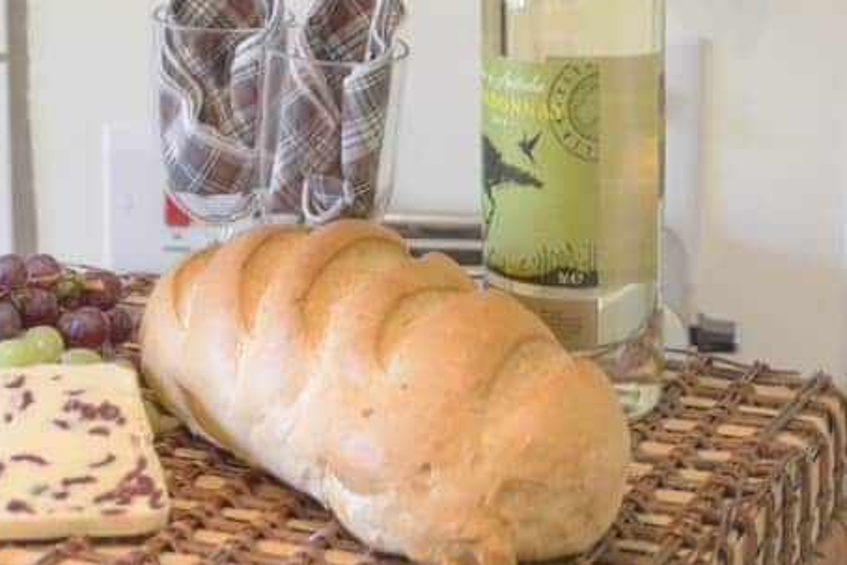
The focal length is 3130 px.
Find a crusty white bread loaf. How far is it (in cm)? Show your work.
Location: (390, 396)
Endpoints: (159, 284), (618, 504)
Apparent span = sqrt((618 - 159)^2 + (504 - 284)^2) = 509 px
Physical span: about 21.0 cm
Distance = focal length * physical span / apparent span = 3130 * 21.0 / 509 = 129.1 cm
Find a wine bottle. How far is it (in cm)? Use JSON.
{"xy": [577, 86], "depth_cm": 136.6}
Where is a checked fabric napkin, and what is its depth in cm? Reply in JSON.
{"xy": [219, 60], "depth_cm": 148.1}
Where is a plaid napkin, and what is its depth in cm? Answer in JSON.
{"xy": [334, 96], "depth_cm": 144.4}
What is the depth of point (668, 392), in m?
1.455
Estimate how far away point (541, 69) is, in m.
1.368
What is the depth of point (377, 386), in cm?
128.5
